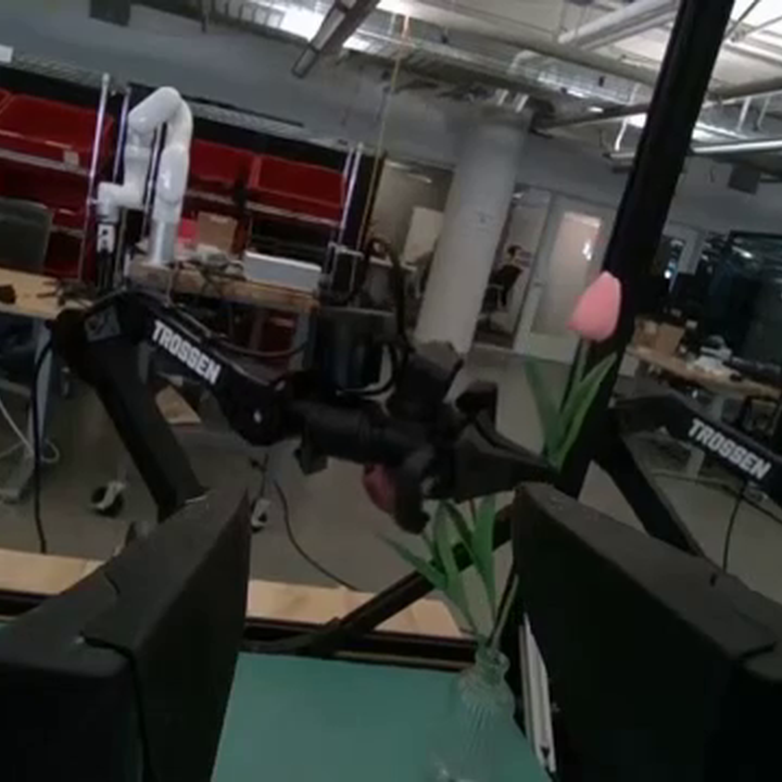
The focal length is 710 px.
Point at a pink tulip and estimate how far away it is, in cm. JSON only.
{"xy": [598, 305], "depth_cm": 65.9}
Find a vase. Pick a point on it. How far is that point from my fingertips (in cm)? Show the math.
Where the fingertips would meet: at (391, 520), depth ≈ 11.0 cm
Vase: at (478, 715), depth ≈ 71.7 cm
Forward = object depth − fingertip depth = 71.7 − 11.0 = 60.7 cm
Right of the fingertips ≈ 14.6 cm
Down from the fingertips ≈ 30.7 cm
Distance = √(forward² + right² + down²) = √(60.7² + 14.6² + 30.7²) = 69.6 cm
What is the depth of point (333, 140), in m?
5.01
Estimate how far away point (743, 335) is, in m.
5.34
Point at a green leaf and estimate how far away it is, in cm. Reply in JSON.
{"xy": [585, 389], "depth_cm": 65.5}
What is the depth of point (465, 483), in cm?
55.1
